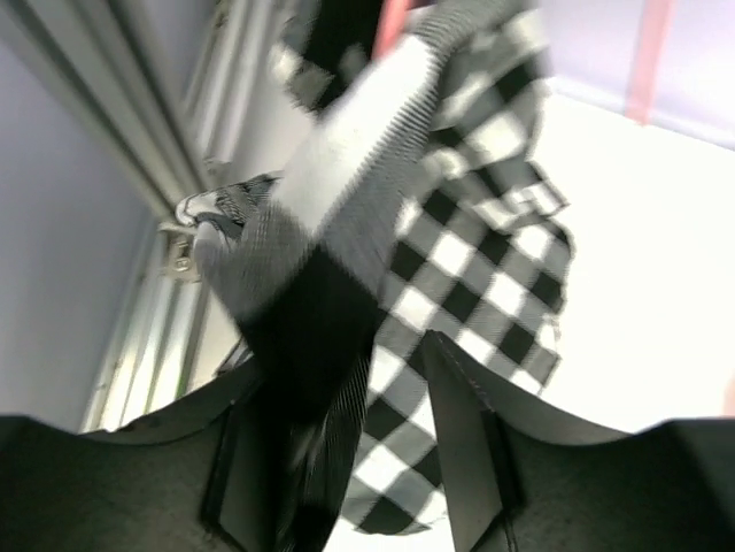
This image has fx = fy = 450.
more distant of the point at x=285, y=512 / the point at x=683, y=392 ... The point at x=683, y=392.
farther one between the point at x=360, y=177 and the point at x=655, y=152 ... The point at x=655, y=152.
camera depth of the point at x=216, y=431 ... 7.0 cm.
sensor-to-point at x=280, y=217 distance ... 9.3 cm.
depth of the point at x=547, y=328 ... 51.8 cm.
